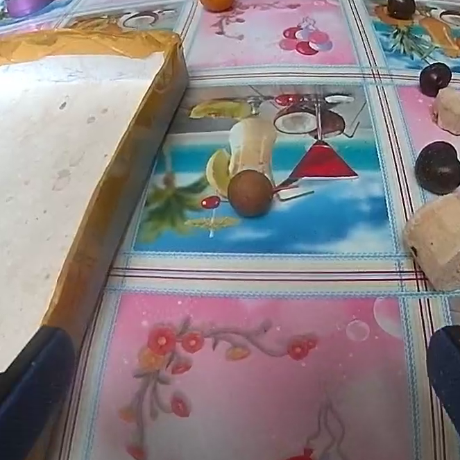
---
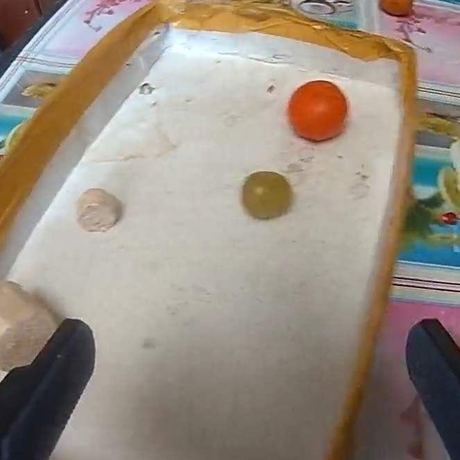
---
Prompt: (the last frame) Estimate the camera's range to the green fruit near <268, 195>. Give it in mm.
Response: 207 mm

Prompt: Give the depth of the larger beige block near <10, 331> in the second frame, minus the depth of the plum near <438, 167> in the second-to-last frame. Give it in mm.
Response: -38 mm

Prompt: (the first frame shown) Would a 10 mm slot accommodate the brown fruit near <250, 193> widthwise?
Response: No

